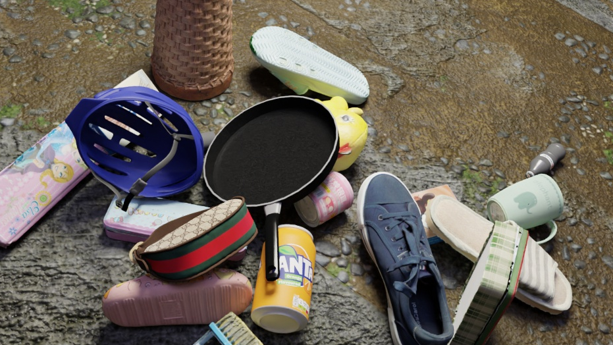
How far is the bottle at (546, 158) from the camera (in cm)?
112.9
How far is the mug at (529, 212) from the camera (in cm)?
101.9
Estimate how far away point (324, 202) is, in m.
0.933
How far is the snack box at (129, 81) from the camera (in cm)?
98.7
